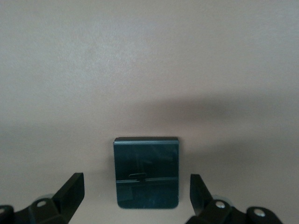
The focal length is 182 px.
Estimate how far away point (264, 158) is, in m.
0.206
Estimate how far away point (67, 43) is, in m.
0.194
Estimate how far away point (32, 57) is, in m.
0.198
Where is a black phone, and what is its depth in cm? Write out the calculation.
Position in the image: (146, 173)
Edge pixels: (146, 137), (146, 208)
Size in the image = 208 - 137 = 71 px
Real size ≈ 8.2 cm
Distance from the camera = focal length * real size / size in the image = 182 * 8.2 / 71 = 21.0 cm
